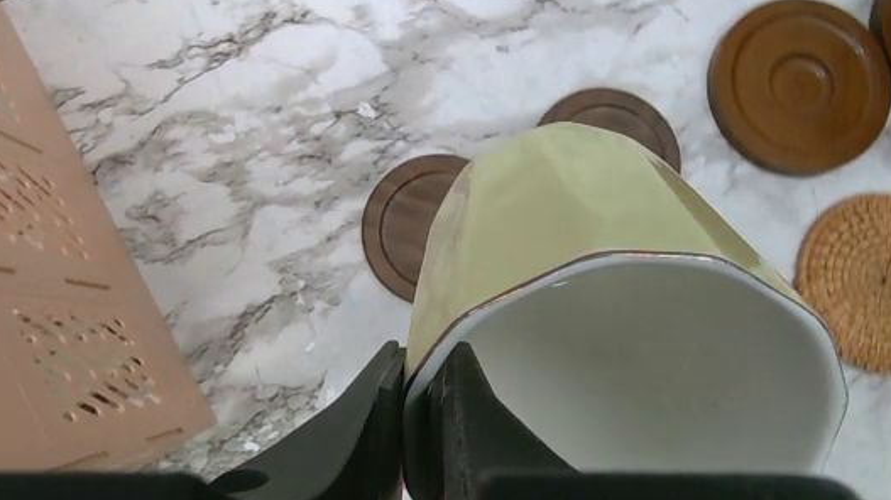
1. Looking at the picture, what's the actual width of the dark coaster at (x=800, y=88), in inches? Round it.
Approximately 4 inches
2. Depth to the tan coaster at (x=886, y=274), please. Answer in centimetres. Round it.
Approximately 39 centimetres
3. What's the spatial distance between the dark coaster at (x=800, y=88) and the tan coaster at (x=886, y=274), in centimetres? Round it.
Approximately 12 centimetres
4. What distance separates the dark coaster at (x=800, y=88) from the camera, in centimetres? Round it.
Approximately 40 centimetres
